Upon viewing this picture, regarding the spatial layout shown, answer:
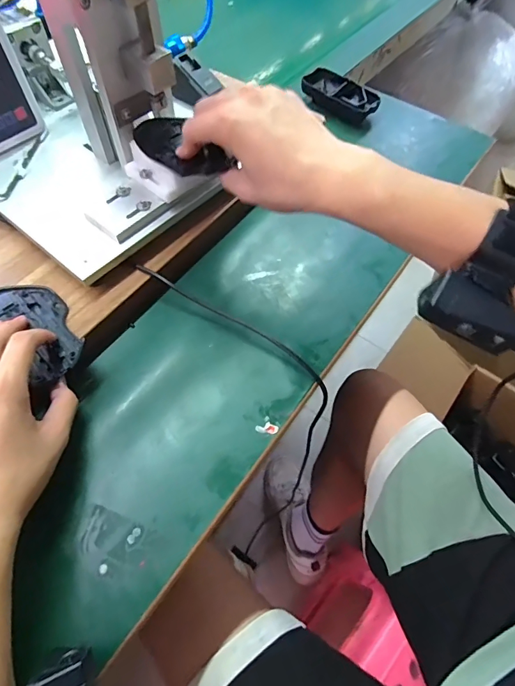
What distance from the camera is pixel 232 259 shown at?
436 millimetres

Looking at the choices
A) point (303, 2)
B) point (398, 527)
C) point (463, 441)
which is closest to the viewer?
point (398, 527)

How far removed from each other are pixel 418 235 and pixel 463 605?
38.1cm

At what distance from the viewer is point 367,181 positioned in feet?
0.939

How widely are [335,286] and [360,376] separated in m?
0.222

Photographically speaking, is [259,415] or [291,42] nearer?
[259,415]

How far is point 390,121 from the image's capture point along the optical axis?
0.580 metres

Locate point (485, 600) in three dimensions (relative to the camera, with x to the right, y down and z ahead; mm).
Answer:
(233, 263, 419)

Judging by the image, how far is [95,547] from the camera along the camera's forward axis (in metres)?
0.303

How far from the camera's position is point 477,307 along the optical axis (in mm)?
276

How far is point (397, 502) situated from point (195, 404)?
29.0 centimetres

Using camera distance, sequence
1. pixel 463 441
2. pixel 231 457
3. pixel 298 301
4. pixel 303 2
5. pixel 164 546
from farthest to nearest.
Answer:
pixel 303 2 > pixel 463 441 > pixel 298 301 > pixel 231 457 > pixel 164 546

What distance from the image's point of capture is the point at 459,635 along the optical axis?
405 mm

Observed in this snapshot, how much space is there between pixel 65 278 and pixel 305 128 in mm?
253

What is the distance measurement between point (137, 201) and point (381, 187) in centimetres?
22.9

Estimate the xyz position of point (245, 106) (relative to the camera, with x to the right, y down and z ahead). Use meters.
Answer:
(-0.009, -0.167, 0.292)

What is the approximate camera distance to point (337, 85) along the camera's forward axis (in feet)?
1.903

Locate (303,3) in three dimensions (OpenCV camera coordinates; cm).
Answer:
(13.6, -100.8, 122.1)

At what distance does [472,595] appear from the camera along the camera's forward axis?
0.424m

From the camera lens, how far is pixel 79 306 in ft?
1.229

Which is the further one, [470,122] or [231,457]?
[470,122]

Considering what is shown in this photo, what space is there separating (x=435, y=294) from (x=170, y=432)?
232mm

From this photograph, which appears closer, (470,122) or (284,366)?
(284,366)
